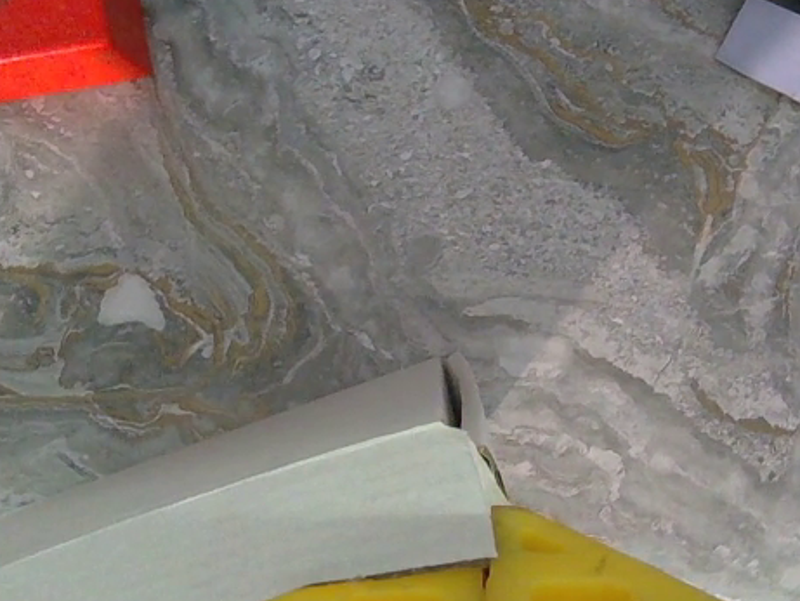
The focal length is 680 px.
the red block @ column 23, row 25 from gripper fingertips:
198mm.
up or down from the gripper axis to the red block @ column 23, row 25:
Up.
